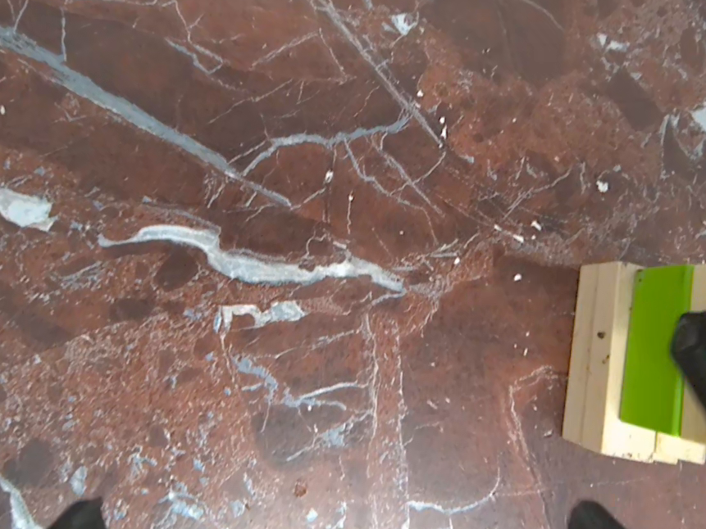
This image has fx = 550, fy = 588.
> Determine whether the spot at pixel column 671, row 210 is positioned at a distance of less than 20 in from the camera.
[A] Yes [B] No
[A]
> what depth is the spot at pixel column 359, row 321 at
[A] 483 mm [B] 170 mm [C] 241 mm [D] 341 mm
[C]
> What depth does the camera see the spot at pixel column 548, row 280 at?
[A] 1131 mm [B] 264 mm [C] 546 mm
[B]
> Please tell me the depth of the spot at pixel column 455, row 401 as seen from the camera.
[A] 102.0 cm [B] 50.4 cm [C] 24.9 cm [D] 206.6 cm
[C]
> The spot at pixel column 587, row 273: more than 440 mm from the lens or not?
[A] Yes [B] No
[B]
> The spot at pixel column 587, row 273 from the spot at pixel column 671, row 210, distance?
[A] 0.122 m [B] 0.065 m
[B]
